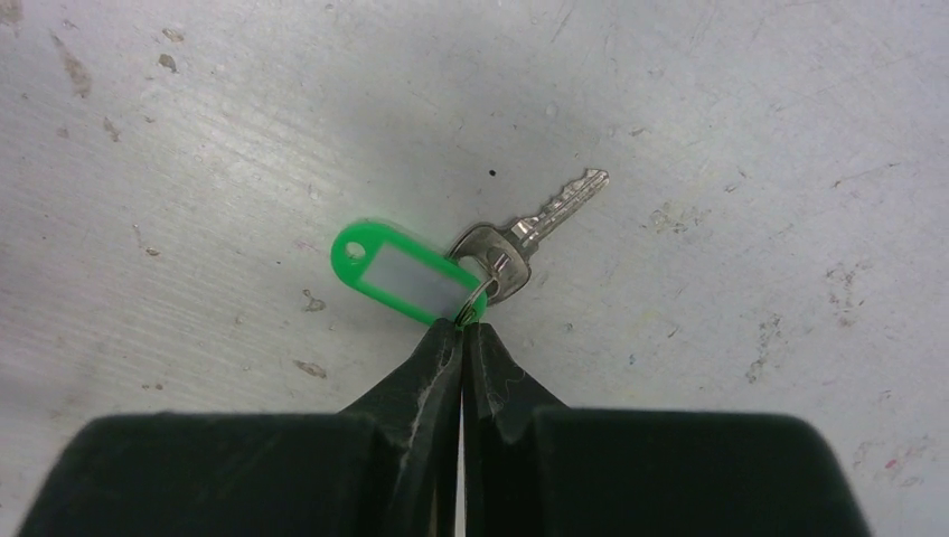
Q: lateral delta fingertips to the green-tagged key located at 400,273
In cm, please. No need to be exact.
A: Left 2 cm
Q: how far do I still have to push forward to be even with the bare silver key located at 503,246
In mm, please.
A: 15 mm
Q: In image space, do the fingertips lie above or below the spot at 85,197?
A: Below
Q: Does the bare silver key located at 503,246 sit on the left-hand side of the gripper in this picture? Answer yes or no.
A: No
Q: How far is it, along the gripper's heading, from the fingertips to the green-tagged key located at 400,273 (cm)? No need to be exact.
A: 1 cm
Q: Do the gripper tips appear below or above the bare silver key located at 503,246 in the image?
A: Below
